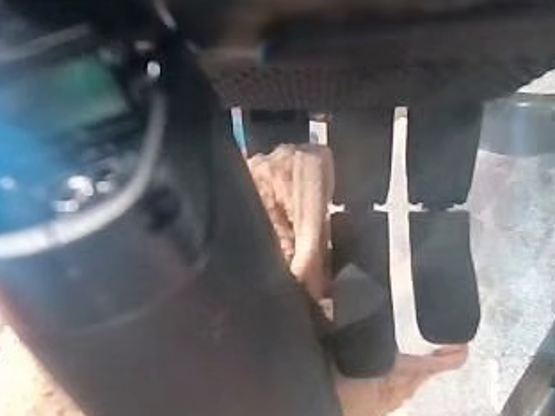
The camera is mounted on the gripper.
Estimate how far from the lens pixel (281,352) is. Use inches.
3.1
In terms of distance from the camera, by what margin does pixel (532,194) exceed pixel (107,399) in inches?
28.0
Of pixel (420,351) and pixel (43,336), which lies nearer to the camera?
pixel (43,336)
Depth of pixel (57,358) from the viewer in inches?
2.6
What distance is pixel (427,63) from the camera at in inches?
2.6
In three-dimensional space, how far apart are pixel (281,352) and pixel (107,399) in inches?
1.0
